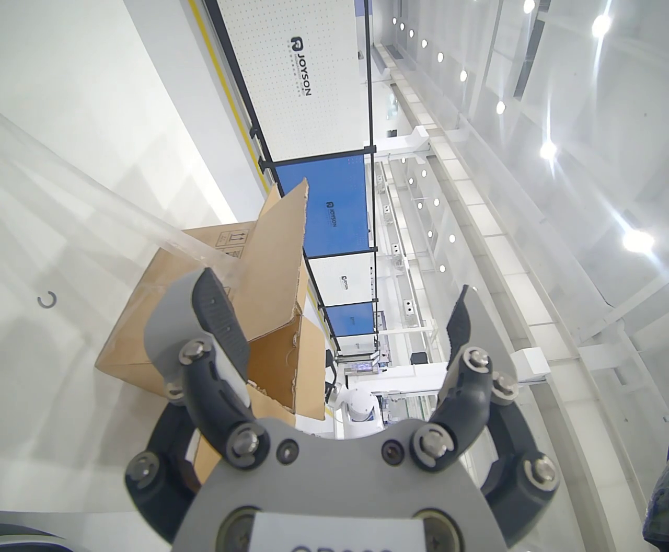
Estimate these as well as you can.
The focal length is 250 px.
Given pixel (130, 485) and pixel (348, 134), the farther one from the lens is pixel (348, 134).
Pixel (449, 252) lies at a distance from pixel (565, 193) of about 9.5 ft.
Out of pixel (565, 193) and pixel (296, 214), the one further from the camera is pixel (565, 193).
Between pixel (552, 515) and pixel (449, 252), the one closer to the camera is pixel (552, 515).
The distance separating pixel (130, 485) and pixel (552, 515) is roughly 21.9 ft.
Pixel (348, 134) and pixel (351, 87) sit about 1.3 ft from each other.
